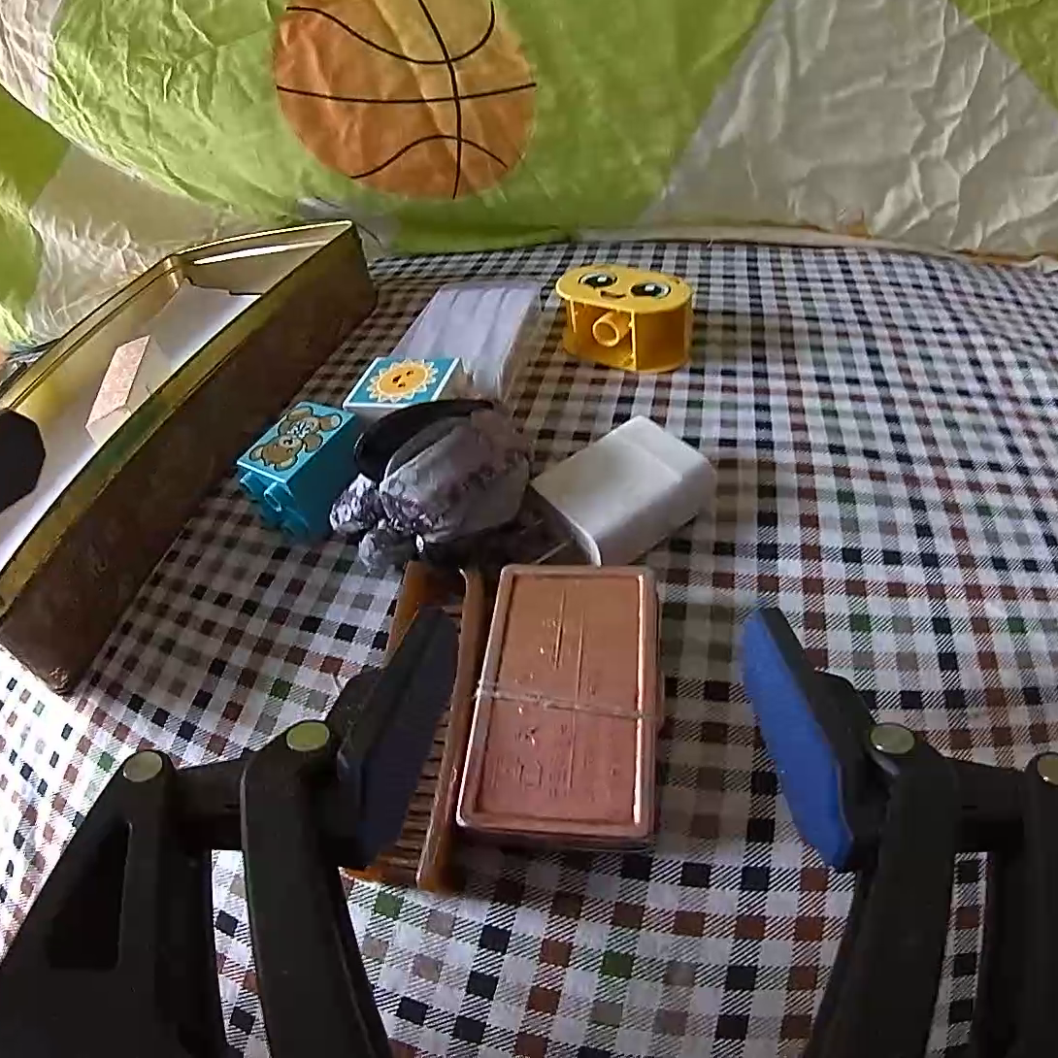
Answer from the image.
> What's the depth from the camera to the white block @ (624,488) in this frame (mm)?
roughly 175mm
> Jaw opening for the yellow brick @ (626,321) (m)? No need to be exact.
roughly 0.06m
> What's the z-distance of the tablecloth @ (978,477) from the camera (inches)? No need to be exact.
roughly 7in
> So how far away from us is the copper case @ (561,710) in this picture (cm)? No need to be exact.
roughly 13cm
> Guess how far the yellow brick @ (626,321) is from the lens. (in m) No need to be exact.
roughly 0.25m
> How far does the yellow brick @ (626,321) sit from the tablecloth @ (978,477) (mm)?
roughly 155mm
